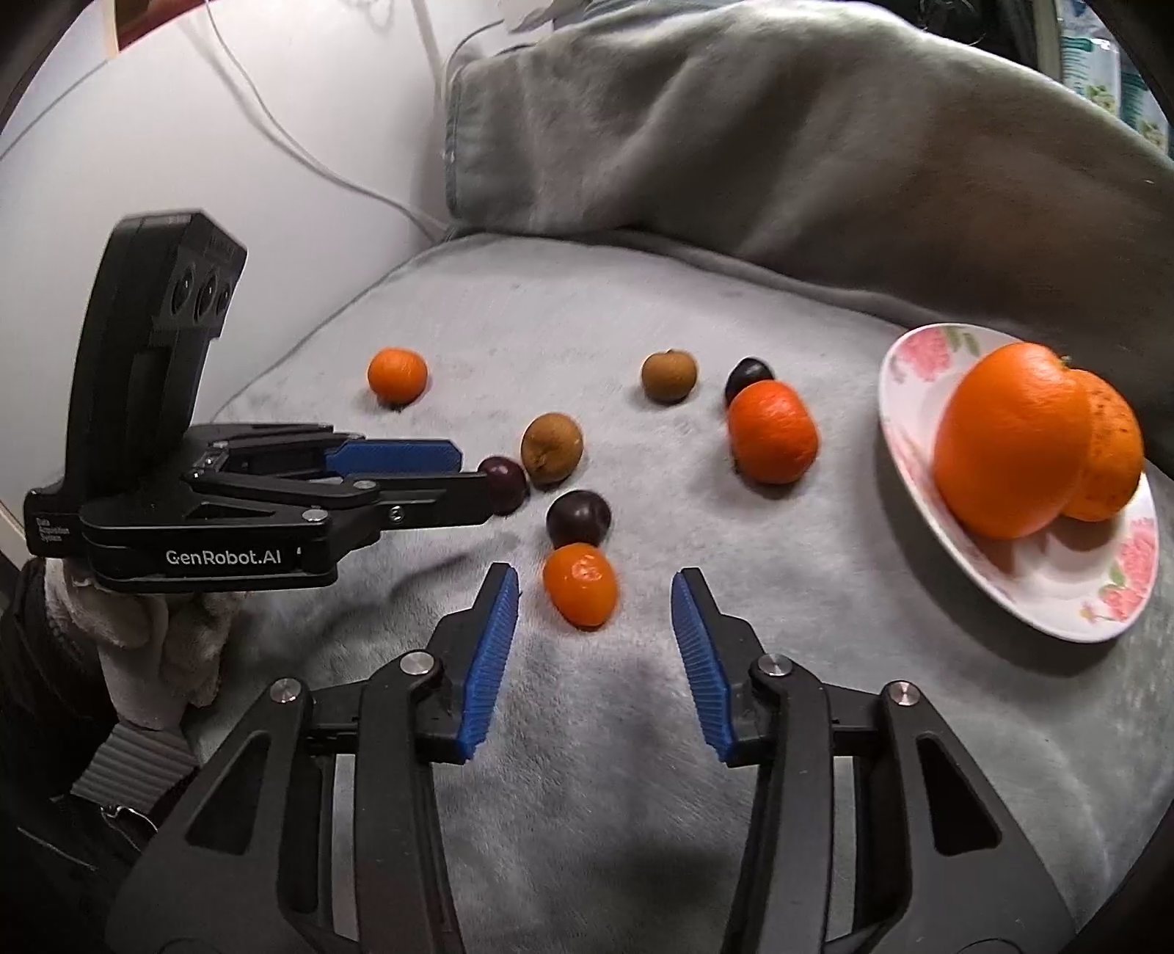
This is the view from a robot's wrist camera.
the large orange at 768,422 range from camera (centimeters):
15.5
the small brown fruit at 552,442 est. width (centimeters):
2.8
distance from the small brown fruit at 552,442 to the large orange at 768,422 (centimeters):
8.5
